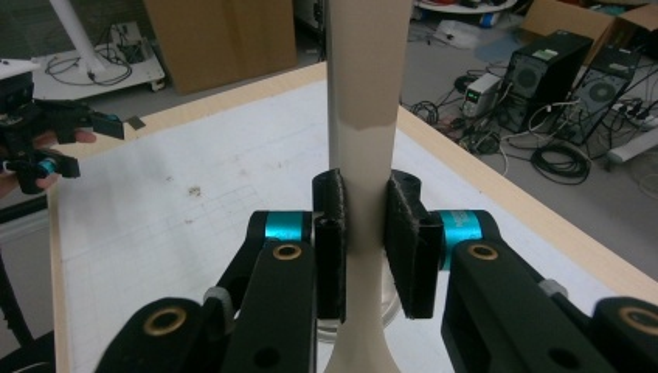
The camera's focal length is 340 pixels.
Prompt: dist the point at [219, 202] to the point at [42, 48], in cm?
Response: 265.6 centimetres.

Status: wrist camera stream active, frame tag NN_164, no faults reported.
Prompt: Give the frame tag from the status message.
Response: The frame tag is NN_164.

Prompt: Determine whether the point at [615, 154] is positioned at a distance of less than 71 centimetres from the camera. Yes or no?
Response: No.

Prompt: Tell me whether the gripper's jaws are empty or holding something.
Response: They are holding a long, pale object.

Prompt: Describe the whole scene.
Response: In the foreground, the two black jaws of a gripper are pressed against a pale, beige upright object above a wood-edged table with a white sheet on it. At the left, a hand is by another black device with a bit of teal on it. Behind the table are a brown panel, black computer-like boxes, a cardboard box and a tangle of cables on a grey floor.

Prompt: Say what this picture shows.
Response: A black gripper with teal bands holds a long, pale, upright object over a table covered with white paper.

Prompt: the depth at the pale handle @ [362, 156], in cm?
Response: 8.8 centimetres.

